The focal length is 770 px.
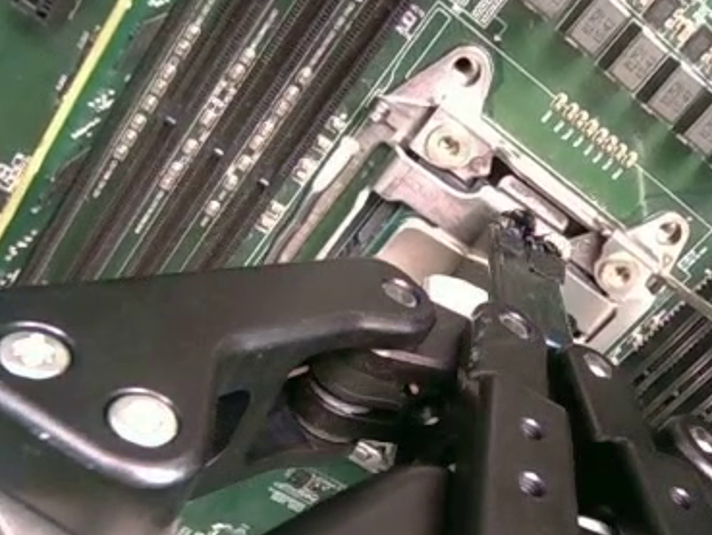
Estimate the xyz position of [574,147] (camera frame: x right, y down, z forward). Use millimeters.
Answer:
(44, -24, 151)

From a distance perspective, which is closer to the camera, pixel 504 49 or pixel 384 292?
pixel 384 292

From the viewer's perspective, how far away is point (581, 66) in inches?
5.68

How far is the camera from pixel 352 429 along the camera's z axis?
116 millimetres

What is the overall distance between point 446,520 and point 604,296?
0.09m

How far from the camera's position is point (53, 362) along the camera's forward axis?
0.242 ft

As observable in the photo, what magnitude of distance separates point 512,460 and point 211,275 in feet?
0.14

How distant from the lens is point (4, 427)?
0.07 metres

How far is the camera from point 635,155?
0.15 m

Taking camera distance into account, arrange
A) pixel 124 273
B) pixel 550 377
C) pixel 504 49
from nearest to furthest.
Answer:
pixel 550 377, pixel 504 49, pixel 124 273

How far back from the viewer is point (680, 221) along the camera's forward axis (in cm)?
15.5

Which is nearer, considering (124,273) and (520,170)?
(520,170)

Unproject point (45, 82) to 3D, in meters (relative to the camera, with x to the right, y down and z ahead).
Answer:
(-0.058, -0.034, 0.153)

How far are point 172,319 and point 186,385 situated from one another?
0.01 meters

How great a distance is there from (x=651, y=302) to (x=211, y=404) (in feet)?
0.39

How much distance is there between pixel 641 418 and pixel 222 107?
3.76 inches

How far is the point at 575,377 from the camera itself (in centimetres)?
11.5

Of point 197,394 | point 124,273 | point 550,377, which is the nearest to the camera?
point 197,394

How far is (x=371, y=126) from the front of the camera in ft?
0.49

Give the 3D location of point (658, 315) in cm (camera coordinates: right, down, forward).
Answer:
(6.9, 1.1, 16.7)

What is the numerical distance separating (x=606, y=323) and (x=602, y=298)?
1.2cm

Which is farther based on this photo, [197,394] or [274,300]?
[274,300]

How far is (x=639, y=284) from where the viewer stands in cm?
15.9
